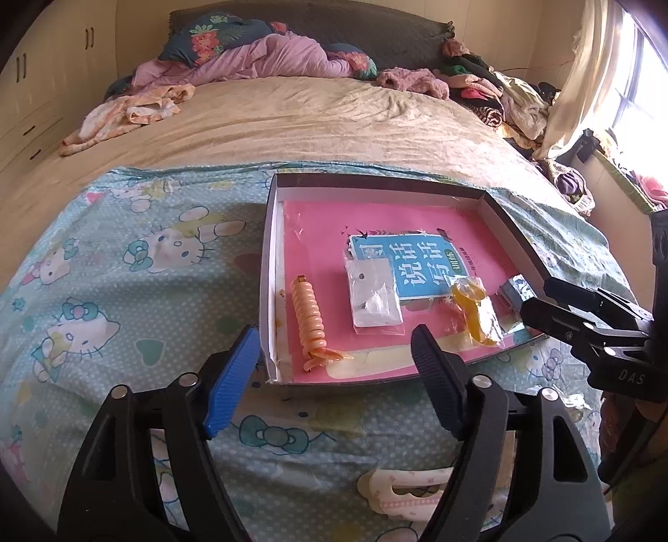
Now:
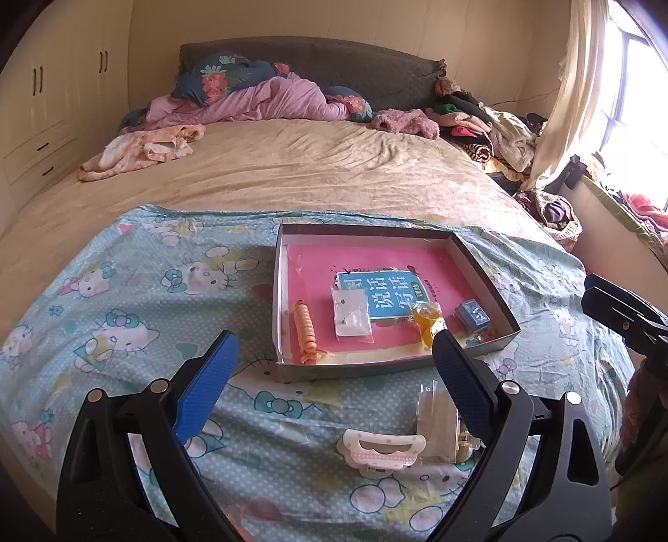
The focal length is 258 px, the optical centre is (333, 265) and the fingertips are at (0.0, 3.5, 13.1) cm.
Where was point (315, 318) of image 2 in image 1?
[322, 302]
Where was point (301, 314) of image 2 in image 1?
[303, 296]
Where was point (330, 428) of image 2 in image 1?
[348, 464]
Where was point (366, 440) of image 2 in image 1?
[402, 485]
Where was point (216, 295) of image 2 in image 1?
[186, 272]
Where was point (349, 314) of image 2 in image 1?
[372, 295]
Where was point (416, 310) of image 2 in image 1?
[456, 287]
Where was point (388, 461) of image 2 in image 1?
[429, 507]
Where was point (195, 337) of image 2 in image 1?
[160, 330]
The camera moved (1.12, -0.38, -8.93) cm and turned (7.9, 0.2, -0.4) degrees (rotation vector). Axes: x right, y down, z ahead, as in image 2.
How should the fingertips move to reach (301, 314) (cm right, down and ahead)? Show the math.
In image 1: (303, 296)
Lens distortion: small
Without the rotation = (303, 296) rotated by (-7.9, -0.2, 0.4) degrees = (301, 333)
Parallax in y = 333 - 314 = 19 px
Pixels from centre = 333 - 265 = 68 px
Depth = (focal length * move down - pixels from centre * move ahead) / parallax = (258 * (-0.38) - 68 * (-8.93)) / 19 = (-98.04 - (-607.24)) / 19 = 509.2 / 19 = 26.8 cm
Right of the camera = (x - centre x) * depth / focal length = (301 - 333) * 26.8 / 258 = -3.3 cm
Down from the camera = (y - centre y) * depth / focal length = (314 - 265) * 26.8 / 258 = 5.1 cm
From the fingertips = (right, down, depth) - fingertips = (-3.3, 5.1, 26.8) - (0.0, 3.5, 13.1) = (-3.3, 1.6, 13.7) cm
Between the fingers? no
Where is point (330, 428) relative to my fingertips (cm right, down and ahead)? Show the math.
In image 1: (348, 464)
Lens distortion: too large to triangulate
Depth by eye ≈ 19.7 cm
Right of the camera ≈ -0.3 cm
Down from the camera ≈ 14.6 cm
From the fingertips = (right, down, depth) - fingertips = (-0.3, 14.6, 19.7) - (0.0, 3.5, 13.1) = (-0.3, 11.1, 6.6) cm
Between the fingers? no
